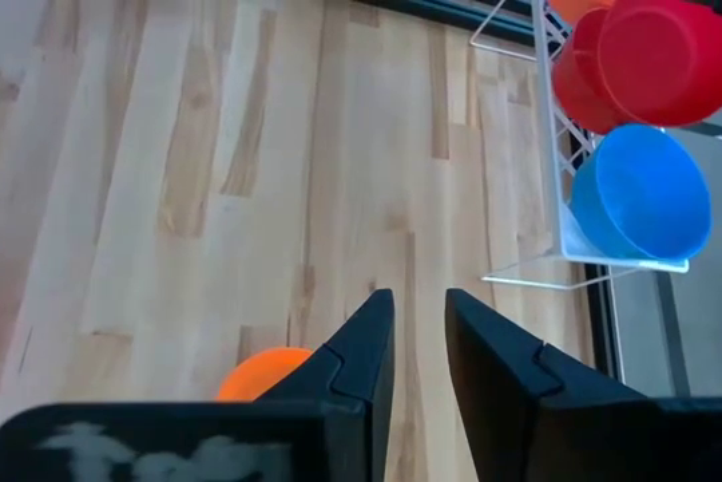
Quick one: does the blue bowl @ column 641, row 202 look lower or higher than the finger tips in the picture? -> higher
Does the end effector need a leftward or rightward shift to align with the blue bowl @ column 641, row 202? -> right
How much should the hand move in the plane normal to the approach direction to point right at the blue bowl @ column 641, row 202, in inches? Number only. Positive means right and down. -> 8.7, 2.1
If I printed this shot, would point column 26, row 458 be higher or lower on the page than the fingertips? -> lower
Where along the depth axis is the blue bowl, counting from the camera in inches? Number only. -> 15.7
